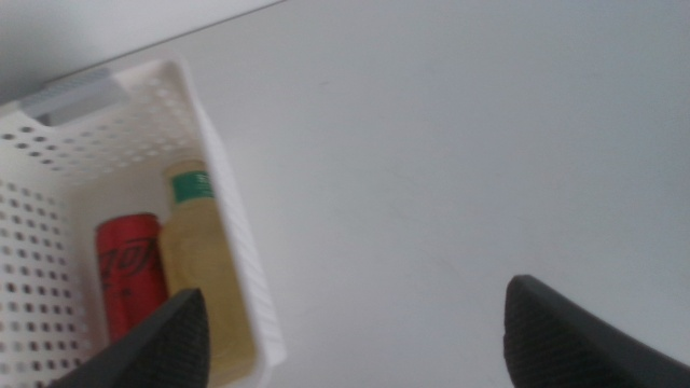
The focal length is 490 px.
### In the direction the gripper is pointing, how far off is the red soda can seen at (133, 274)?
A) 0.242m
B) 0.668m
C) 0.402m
A)

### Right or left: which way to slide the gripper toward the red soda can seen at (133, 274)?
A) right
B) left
B)

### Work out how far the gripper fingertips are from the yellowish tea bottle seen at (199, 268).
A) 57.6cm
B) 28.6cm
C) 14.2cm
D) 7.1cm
B)

